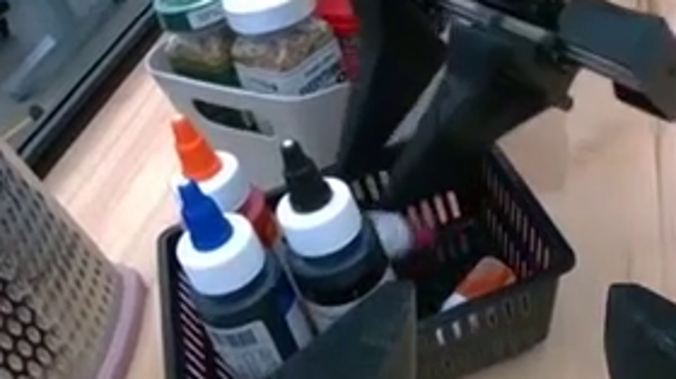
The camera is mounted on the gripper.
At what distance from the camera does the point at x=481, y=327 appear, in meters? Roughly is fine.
About 0.29 meters.
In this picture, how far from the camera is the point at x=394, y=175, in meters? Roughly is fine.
I'd estimate 0.30 meters.
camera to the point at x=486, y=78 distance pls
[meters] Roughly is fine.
0.28 meters from the camera.
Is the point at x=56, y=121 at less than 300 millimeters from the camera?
no
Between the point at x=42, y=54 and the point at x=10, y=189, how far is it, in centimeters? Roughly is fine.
267 centimeters
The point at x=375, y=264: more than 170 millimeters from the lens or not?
yes
